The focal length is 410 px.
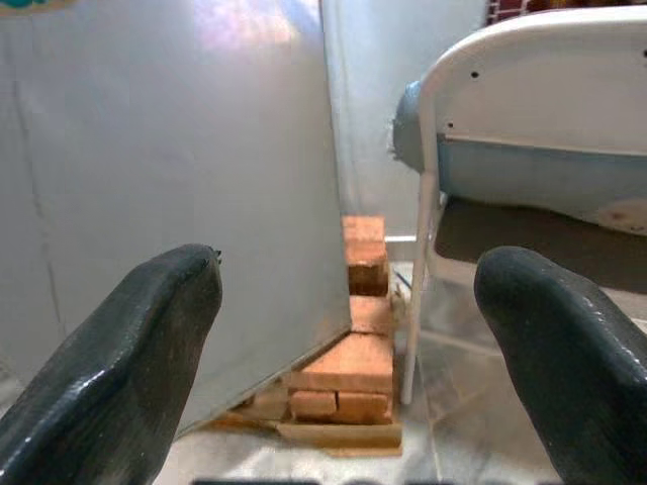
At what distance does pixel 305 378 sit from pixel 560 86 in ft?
2.062

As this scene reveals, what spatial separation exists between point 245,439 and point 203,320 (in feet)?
2.945

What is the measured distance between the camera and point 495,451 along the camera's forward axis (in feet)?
2.596

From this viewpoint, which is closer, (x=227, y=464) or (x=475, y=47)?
(x=475, y=47)

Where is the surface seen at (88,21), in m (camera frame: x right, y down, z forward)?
(-0.238, -0.219, 0.414)

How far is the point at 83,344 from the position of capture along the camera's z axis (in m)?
0.062

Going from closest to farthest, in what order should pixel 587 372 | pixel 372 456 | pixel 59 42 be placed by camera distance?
pixel 587 372, pixel 59 42, pixel 372 456

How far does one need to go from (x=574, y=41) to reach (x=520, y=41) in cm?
4.8

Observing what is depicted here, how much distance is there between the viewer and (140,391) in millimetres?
64

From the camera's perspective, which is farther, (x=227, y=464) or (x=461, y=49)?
(x=227, y=464)

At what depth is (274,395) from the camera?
3.093 feet

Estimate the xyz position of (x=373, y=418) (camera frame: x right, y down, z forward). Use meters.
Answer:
(0.094, 0.357, 0.829)

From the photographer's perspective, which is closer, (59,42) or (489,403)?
(59,42)

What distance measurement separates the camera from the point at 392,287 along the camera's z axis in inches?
43.53

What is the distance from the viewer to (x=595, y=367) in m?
0.063

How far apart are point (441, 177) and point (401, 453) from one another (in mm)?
542

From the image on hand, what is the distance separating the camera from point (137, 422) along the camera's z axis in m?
0.064

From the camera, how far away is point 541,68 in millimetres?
428

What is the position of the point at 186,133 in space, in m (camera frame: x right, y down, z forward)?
(-0.168, -0.129, 0.499)

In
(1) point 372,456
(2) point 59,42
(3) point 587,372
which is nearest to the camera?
(3) point 587,372

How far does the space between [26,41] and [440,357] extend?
0.916 m

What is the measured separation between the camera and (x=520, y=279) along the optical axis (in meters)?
0.084

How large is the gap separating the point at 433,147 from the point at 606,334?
0.561 meters
